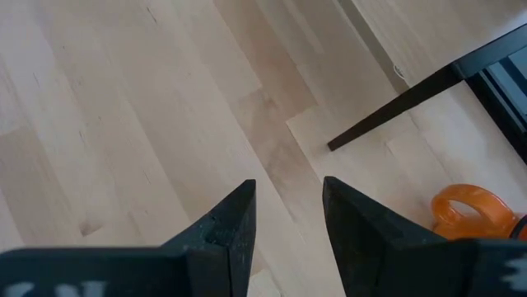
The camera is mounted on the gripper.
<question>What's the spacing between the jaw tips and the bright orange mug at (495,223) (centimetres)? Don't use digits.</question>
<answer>Twenty-four centimetres.</answer>
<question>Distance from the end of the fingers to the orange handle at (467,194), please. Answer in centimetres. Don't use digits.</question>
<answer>Twenty-three centimetres.</answer>
